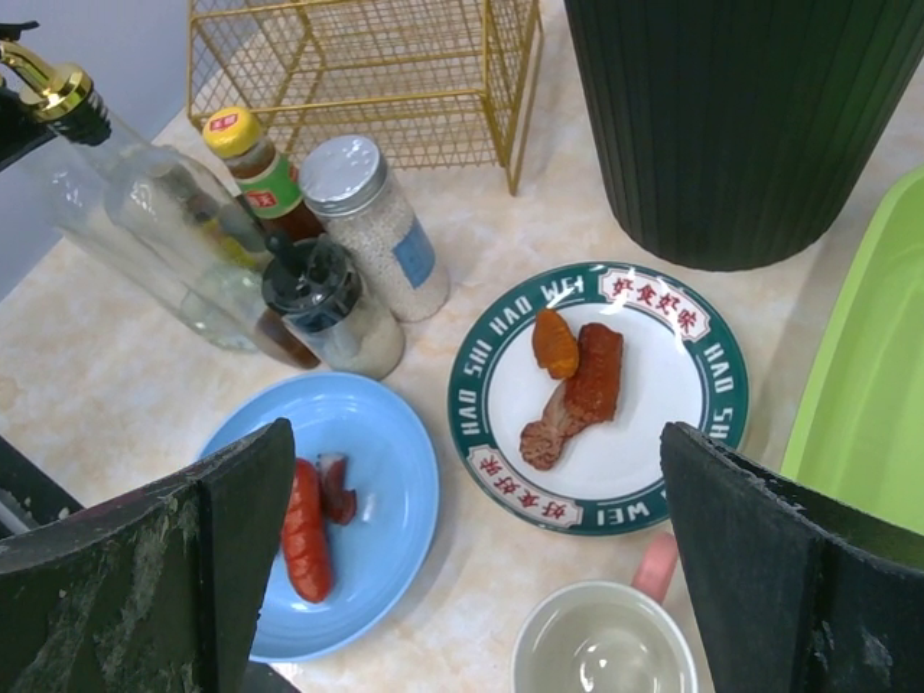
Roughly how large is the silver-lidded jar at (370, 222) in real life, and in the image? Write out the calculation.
Real size ≈ 15.2 cm
Endpoints: (322, 143), (428, 315)
Size in the image = √((428 − 322)² + (315 − 143)²) = 202 px
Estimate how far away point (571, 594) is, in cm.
29.5
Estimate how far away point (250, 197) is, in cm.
40.7
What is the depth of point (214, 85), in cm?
73.6
